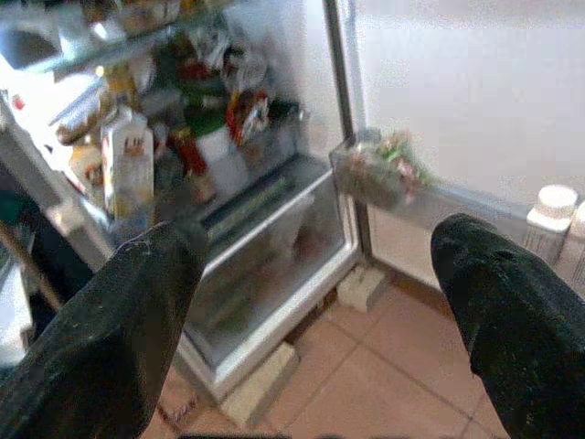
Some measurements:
Is the camera more than 60 cm away from the spot at 210,400? Answer: Yes.
Tell me how far it is between the spot at 569,231 and the spot at 24,326. (Unit: cm) Answer: About 76 cm.
Which is at a greater distance from the camera, the spot at 470,279 or the spot at 254,395? Answer: The spot at 254,395.
How far away does the spot at 569,231 sit from the point where this was shot? (Unit: cm) Answer: About 42 cm.
nearer the camera? the spot at 531,303 or the spot at 24,326 Answer: The spot at 531,303.
What distance separates the spot at 570,96 from the camera? (Unit: cm) Answer: About 45 cm.
Find the distance between the spot at 570,96 and the spot at 470,279. (Unit: cm) Answer: About 51 cm.
